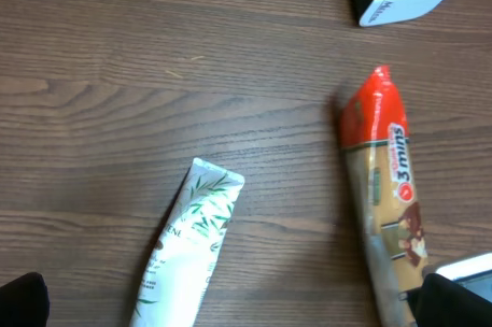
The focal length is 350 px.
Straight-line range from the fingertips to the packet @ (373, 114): 25.4 cm.
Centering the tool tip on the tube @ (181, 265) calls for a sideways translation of 3.9 cm to the left.
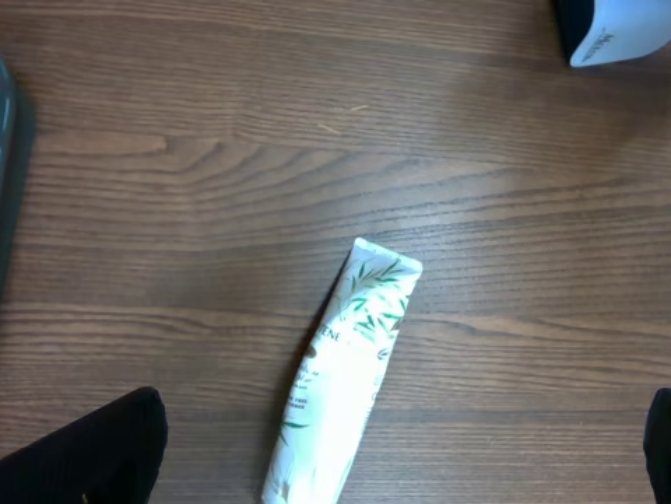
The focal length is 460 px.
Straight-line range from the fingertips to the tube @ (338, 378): 20.6 cm.
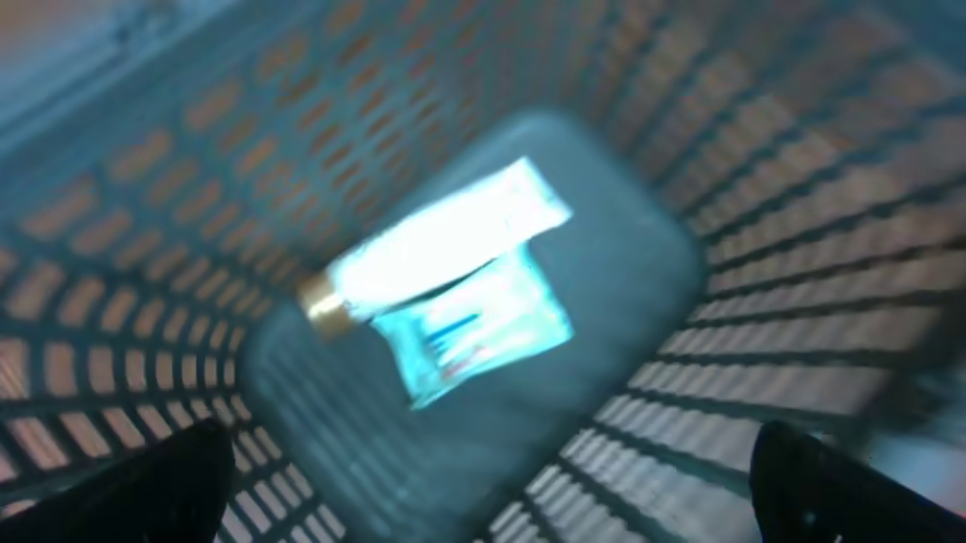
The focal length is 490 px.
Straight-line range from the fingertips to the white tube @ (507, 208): 32.0 cm.
